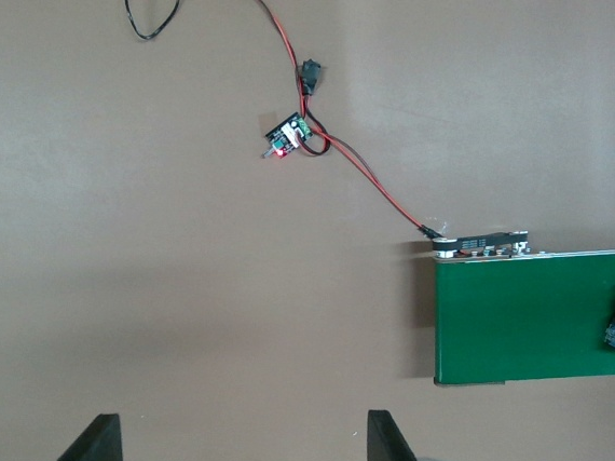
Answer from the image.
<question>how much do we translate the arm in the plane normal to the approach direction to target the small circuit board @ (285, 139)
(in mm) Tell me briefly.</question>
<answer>It needs 25 millimeters right and 184 millimeters up.</answer>
